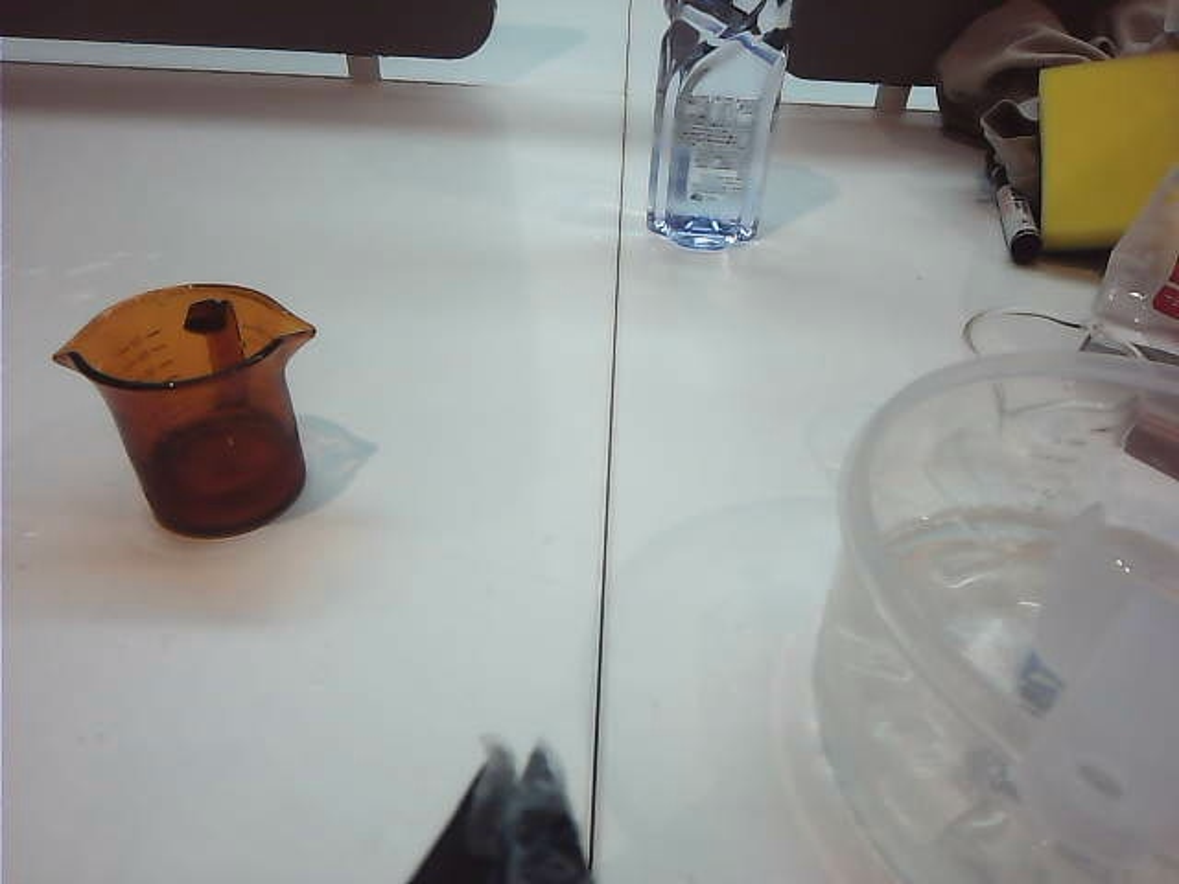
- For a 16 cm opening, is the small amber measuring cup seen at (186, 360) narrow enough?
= yes
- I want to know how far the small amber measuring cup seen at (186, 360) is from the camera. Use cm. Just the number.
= 27.1
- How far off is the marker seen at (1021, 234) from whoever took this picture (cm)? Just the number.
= 42.9
